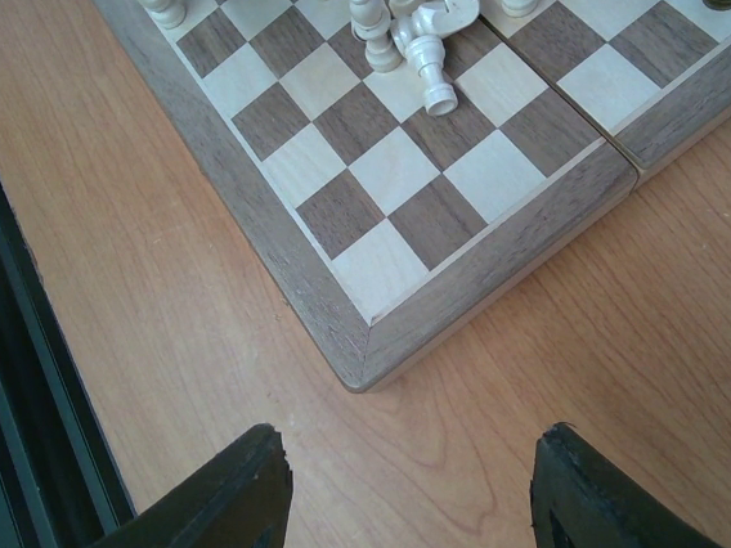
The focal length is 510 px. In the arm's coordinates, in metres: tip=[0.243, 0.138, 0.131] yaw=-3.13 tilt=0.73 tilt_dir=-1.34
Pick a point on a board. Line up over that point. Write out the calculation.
Board: at (390, 216)
Going straight down, the gripper lands at: (466, 428)
Error right in the image ≈ -0.028 m
Error up in the image ≈ 0.086 m
Image right, in the arm's axes = (cos(yaw), sin(yaw)) = (cos(-3.13), sin(-3.13)) = (-1.000, -0.012)
Image up, in the arm's axes = (-sin(yaw), cos(yaw)) = (0.012, -1.000)
Move = error right × image right + error up × image up = -0.028 × (-1.000, -0.012) + 0.086 × (0.012, -1.000) = (0.029, -0.086) m
Target = tip + move = (0.243, 0.138) + (0.029, -0.086) = (0.272, 0.052) m
Distance to move = √(0.029² + (-0.086)²) = 0.091 m
Already lined up (within 0.02 m)? 0.091 ≥ 0.02, so no
